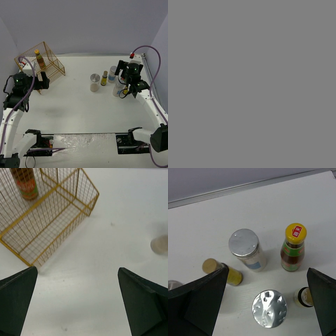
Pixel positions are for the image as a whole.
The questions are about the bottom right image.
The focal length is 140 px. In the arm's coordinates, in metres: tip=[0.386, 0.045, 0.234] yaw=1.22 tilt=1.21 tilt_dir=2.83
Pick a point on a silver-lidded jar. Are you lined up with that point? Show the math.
Silver-lidded jar: pixel (269, 308)
Going straight down, the gripper lands at: (277, 289)
Offset right in the picture ≈ -0.005 m
Offset up in the picture ≈ -0.041 m
Picture right, in the arm's axes = (cos(yaw), sin(yaw)) = (cos(1.22), sin(1.22)) = (0.344, 0.939)
Picture up, in the arm's axes = (-sin(yaw), cos(yaw)) = (-0.939, 0.344)
Move = offset right * picture right + offset up * picture up = -0.005 * (0.344, 0.939) + (-0.041) * (-0.939, 0.344) = (0.037, -0.019) m
New position = tip + move = (0.386, 0.045) + (0.037, -0.019) = (0.423, 0.026) m
Length of the move = sqrt(0.037^2 + (-0.019)^2) = 0.042 m
Lined up (within 0.02 m)? 0.042 >= 0.02, so no
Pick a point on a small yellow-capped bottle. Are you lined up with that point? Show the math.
Small yellow-capped bottle: pixel (234, 277)
Going straight down, the gripper lands at: (277, 289)
Offset right in the picture ≈ -0.095 m
Offset up in the picture ≈ 0.025 m
Picture right, in the arm's axes = (cos(yaw), sin(yaw)) = (cos(1.22), sin(1.22)) = (0.344, 0.939)
Picture up, in the arm's axes = (-sin(yaw), cos(yaw)) = (-0.939, 0.344)
Move = offset right * picture right + offset up * picture up = -0.095 * (0.344, 0.939) + 0.025 * (-0.939, 0.344) = (-0.056, -0.081) m
New position = tip + move = (0.386, 0.045) + (-0.056, -0.081) = (0.330, -0.036) m
Length of the move = sqrt((-0.056)^2 + (-0.081)^2) = 0.098 m
Lined up (within 0.02 m)? 0.098 >= 0.02, so no
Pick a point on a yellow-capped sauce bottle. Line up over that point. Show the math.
Yellow-capped sauce bottle: pixel (294, 250)
Going straight down, the gripper lands at: (277, 289)
Offset right in the picture ≈ 0.040 m
Offset up in the picture ≈ 0.052 m
Picture right, in the arm's axes = (cos(yaw), sin(yaw)) = (cos(1.22), sin(1.22)) = (0.344, 0.939)
Picture up, in the arm's axes = (-sin(yaw), cos(yaw)) = (-0.939, 0.344)
Move = offset right * picture right + offset up * picture up = 0.040 * (0.344, 0.939) + 0.052 * (-0.939, 0.344) = (-0.035, 0.055) m
New position = tip + move = (0.386, 0.045) + (-0.035, 0.055) = (0.351, 0.100) m
Length of the move = sqrt((-0.035)^2 + 0.055^2) = 0.065 m
Lined up before moving (within 0.02 m)? 0.065 >= 0.02, so no
